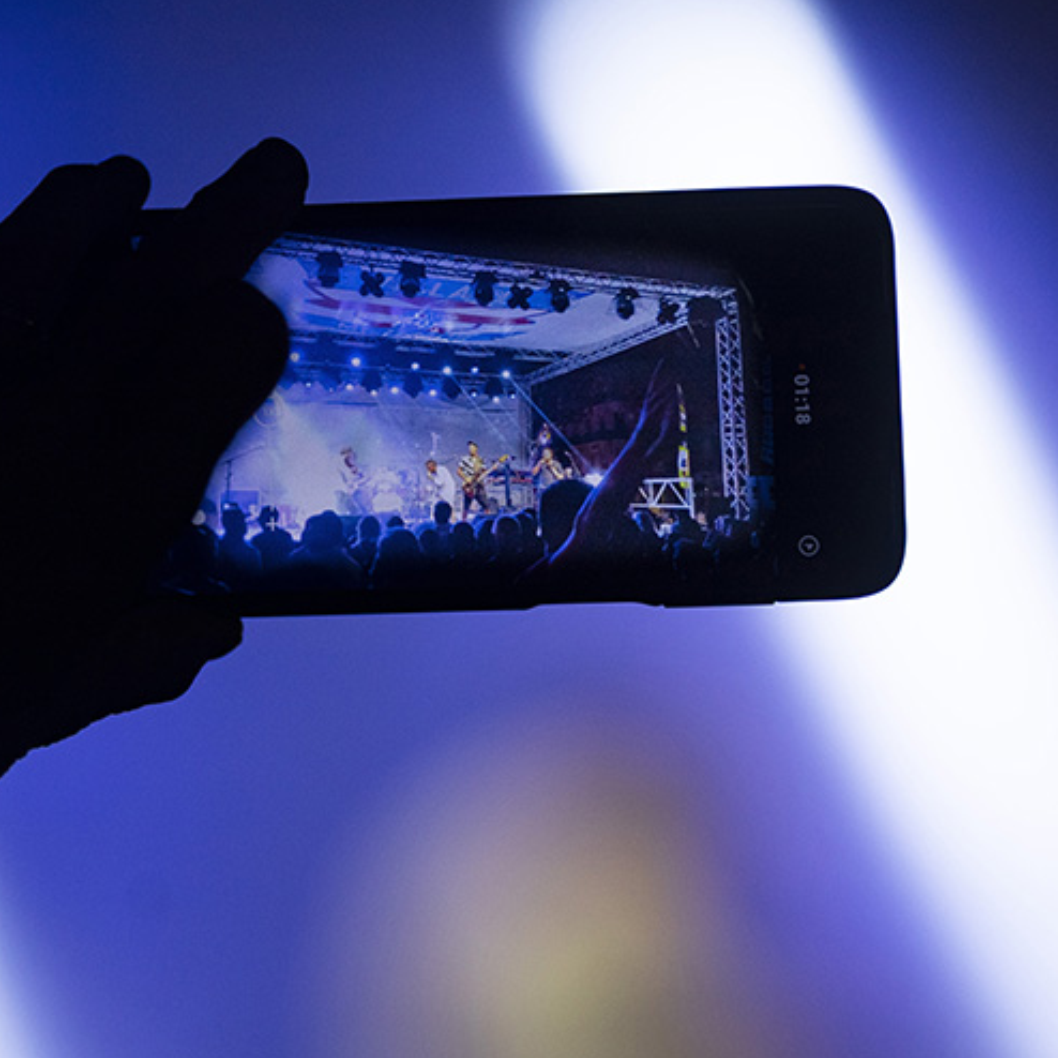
> Estimate how far from the lens the smartphone near column 568, row 405 is. In meters, please.
Approximately 0.250 m
> What's the minimum gripper opening that fits around the smartphone near column 568, row 405, in meters?
Approximately 0.073 m
